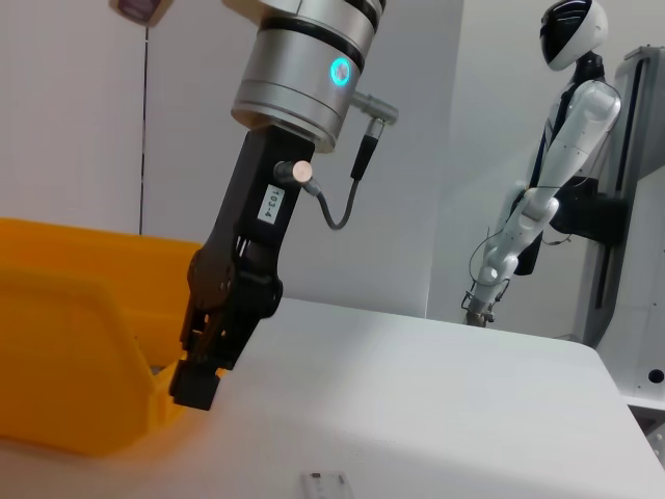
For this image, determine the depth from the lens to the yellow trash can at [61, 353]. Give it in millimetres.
I'd say 376 millimetres.
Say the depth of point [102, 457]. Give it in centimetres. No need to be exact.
Estimated at 40 centimetres.
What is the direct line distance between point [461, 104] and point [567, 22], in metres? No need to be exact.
Around 0.51 metres.
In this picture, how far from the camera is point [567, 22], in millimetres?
The depth is 1880 millimetres.
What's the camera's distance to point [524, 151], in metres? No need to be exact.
The depth is 2.28 metres.
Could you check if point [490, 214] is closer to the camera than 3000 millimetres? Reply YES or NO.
YES
